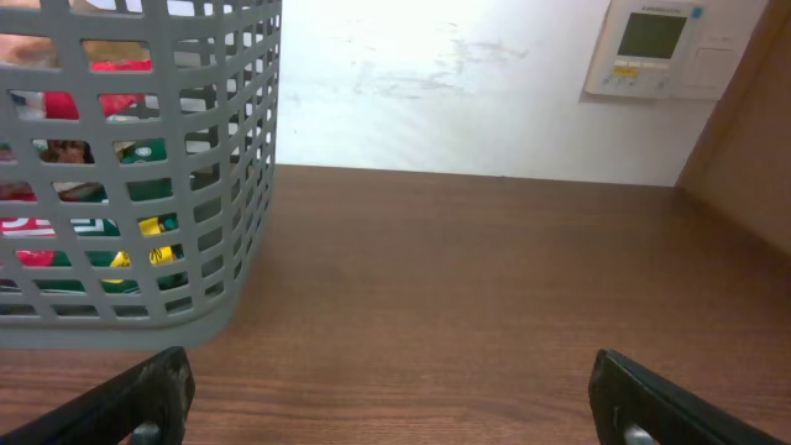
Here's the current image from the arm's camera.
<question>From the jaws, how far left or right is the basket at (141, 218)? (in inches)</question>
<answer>5.5 in left</answer>
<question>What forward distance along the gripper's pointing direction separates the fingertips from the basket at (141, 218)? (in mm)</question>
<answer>about 127 mm</answer>
